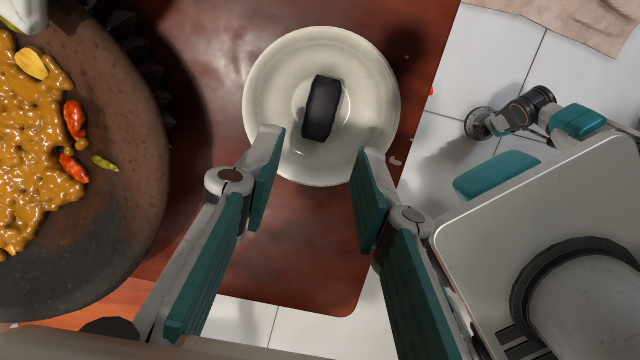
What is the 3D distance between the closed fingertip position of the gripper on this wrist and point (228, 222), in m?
0.07

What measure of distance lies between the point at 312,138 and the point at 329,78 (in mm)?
40

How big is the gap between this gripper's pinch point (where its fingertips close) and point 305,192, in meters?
0.11

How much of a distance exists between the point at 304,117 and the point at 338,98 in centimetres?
2.5

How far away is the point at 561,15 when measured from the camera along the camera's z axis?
944 millimetres

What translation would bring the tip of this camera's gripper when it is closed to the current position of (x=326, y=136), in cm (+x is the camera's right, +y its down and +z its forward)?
(0.5, -2.6, 6.7)

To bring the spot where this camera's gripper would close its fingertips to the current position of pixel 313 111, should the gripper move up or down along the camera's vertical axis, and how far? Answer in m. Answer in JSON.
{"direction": "up", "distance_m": 0.041}

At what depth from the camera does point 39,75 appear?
0.20 meters

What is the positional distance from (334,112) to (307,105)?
1.8cm

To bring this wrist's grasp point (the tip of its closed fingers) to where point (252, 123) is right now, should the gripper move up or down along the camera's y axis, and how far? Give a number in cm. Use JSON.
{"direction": "up", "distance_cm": 3.3}

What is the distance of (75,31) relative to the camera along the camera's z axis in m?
0.18

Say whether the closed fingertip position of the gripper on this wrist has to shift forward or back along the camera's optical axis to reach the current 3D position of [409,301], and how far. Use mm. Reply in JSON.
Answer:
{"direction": "back", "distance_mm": 67}

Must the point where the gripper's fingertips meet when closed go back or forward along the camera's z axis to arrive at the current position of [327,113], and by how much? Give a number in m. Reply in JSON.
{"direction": "forward", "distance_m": 0.061}

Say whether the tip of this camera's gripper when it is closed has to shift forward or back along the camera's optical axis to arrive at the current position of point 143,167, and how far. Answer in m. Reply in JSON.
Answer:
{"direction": "forward", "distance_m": 0.031}

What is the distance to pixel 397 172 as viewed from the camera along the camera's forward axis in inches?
10.97

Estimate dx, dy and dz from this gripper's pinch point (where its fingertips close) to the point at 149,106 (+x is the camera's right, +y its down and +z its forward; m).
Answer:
(-0.091, -0.036, 0.022)

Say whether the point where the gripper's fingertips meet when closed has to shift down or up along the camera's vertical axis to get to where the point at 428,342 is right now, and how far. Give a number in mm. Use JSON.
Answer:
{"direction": "down", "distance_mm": 44}

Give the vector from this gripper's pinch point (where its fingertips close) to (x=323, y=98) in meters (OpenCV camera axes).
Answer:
(0.003, -0.049, 0.058)

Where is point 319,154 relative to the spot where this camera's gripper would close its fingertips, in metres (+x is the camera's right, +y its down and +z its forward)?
(0.001, -0.015, 0.087)

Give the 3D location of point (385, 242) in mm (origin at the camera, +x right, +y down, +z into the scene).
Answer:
(24, 23, 133)
